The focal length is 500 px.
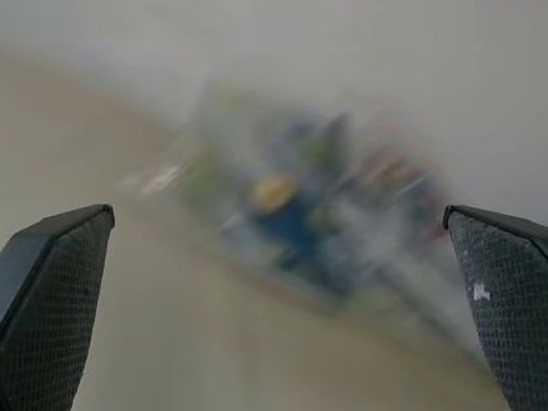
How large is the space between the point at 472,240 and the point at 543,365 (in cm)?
2.8

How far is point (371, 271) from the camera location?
1.376ft

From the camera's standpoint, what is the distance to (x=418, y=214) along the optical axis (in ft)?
1.59

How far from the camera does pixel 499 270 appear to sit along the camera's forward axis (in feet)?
0.29

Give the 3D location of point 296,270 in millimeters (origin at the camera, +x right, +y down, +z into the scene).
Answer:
(18, 53, 411)

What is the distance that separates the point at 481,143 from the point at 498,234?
78.3 centimetres

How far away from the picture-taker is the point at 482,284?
0.10 metres

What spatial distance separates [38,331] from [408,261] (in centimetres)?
41.3

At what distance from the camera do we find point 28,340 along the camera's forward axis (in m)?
0.06

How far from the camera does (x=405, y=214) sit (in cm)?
47.5

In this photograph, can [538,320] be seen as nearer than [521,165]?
Yes

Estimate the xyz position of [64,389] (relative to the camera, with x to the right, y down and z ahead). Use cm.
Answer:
(-3.2, 2.8, 7.5)

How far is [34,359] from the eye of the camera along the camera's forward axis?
0.215ft

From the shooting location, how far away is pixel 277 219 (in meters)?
0.42

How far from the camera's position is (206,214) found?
0.40 meters

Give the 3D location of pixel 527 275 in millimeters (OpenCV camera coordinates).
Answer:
(39, 11, 80)

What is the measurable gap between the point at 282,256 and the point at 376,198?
0.11 m

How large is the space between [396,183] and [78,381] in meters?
0.44

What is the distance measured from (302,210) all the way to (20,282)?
14.36 inches
